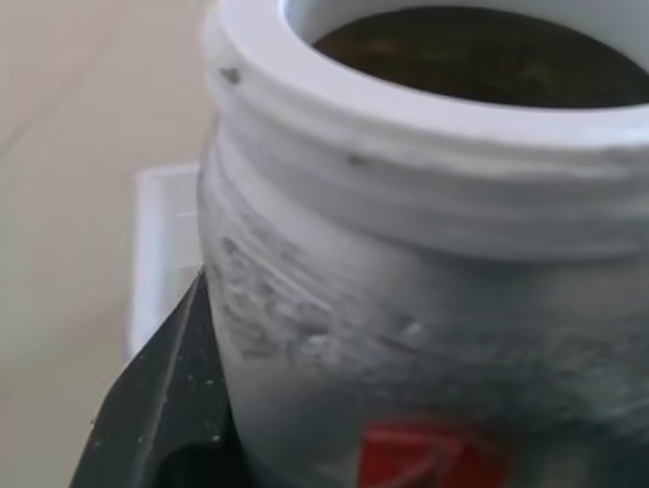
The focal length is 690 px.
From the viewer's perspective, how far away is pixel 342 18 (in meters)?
0.062

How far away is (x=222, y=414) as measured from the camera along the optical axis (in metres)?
0.063

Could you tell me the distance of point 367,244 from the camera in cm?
5.3

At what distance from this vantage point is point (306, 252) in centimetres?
5.4

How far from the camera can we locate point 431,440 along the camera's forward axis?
5.6 centimetres

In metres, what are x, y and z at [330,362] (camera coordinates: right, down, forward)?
(0.001, 0.009, 0.055)

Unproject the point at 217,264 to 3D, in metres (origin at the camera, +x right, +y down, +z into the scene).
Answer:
(-0.009, 0.002, 0.059)

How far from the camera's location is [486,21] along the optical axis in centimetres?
6.5

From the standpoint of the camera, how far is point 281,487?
0.205 feet

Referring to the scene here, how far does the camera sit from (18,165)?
37.7 centimetres

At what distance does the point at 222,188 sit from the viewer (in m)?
0.057
